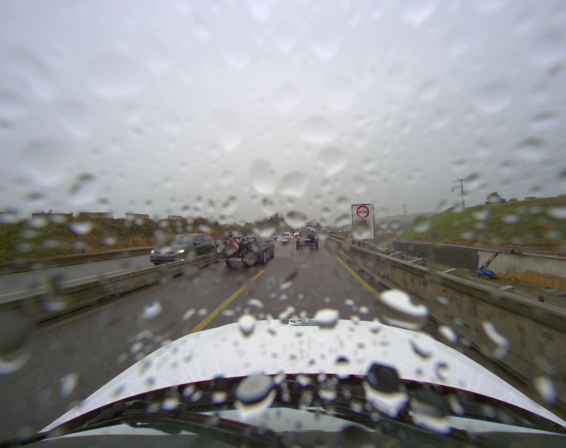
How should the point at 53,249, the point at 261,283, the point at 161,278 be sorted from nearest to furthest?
the point at 161,278 < the point at 261,283 < the point at 53,249

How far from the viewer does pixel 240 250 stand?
375 inches

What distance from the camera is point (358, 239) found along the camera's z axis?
599 inches

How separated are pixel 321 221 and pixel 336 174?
9.04 ft

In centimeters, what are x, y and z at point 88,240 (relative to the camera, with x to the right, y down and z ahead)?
(-1721, 149, 2244)

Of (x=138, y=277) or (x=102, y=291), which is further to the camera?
(x=138, y=277)

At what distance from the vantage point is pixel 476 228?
68557 mm

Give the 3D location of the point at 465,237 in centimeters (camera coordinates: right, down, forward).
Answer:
(5424, 399, 6666)

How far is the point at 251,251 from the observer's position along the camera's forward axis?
9.47 m

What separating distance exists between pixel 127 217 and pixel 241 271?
32.5 meters

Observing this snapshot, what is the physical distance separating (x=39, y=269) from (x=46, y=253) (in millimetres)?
8692

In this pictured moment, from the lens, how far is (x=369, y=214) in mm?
13164

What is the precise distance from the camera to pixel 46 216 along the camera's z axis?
2303cm

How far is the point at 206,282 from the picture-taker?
9115mm

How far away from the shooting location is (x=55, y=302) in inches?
188

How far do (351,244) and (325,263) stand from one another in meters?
1.82

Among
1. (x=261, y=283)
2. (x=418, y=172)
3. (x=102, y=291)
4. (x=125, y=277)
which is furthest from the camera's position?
(x=418, y=172)

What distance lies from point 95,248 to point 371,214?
23636mm

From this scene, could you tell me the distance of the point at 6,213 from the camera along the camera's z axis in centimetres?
2356

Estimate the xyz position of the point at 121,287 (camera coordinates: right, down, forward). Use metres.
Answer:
(-4.05, 1.59, 6.30)

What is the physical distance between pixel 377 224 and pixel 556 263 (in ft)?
143

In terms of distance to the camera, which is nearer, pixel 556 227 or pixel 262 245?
pixel 262 245
